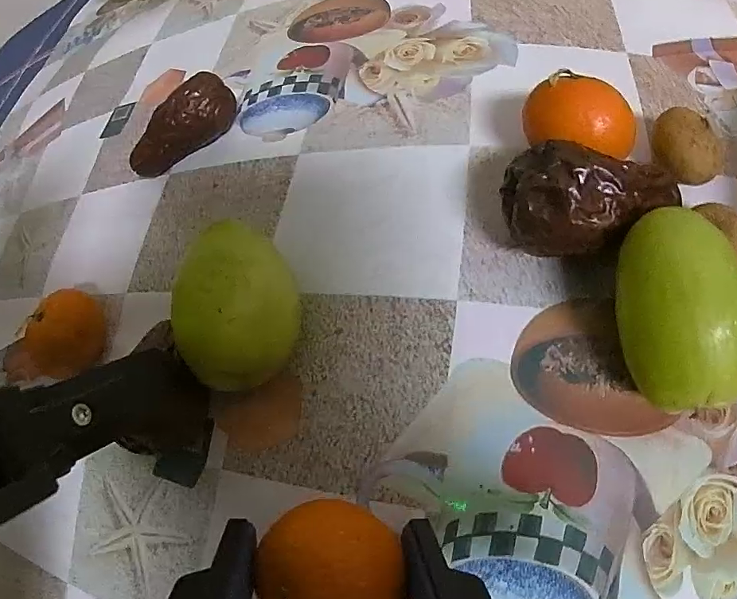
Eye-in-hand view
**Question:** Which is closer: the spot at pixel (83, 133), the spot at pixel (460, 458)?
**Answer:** spot at pixel (460, 458)

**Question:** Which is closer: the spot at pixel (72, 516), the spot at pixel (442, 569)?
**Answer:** spot at pixel (442, 569)

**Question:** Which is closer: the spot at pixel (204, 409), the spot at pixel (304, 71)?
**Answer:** spot at pixel (204, 409)

